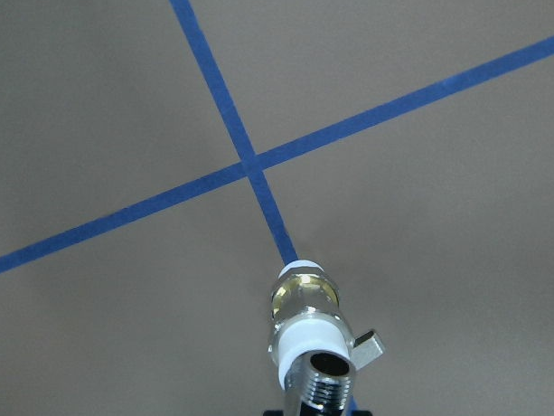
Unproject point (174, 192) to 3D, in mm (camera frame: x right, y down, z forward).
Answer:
(-64, -10, 263)

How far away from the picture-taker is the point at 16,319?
28.7 cm

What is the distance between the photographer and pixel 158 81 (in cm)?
24.7

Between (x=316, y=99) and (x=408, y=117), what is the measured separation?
5.6cm

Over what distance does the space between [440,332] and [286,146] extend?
165 millimetres

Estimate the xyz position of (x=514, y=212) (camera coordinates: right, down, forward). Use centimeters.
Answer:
(15.1, 0.3, 26.3)

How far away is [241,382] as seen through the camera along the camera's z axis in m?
0.297

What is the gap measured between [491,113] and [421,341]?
156 millimetres

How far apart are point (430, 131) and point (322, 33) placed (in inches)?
3.41

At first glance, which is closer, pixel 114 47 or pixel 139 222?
pixel 114 47

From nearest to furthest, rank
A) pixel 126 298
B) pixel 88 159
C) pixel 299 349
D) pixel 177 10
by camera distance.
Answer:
1. pixel 299 349
2. pixel 177 10
3. pixel 88 159
4. pixel 126 298

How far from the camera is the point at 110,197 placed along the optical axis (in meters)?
0.265

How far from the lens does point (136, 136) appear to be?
25.5 cm

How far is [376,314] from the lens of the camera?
0.281 meters

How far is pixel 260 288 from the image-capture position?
0.278 metres

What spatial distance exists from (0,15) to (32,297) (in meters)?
0.177

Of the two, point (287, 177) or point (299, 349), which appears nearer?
point (299, 349)

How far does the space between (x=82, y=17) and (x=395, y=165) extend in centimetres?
20.2

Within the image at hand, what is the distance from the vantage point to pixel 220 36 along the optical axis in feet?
0.787

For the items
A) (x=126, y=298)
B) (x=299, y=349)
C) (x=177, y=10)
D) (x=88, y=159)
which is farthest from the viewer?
(x=126, y=298)

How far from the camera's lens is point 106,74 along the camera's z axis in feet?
0.807

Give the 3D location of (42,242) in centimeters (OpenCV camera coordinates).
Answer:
(-15.3, 2.3, 27.3)

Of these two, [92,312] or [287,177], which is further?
[92,312]
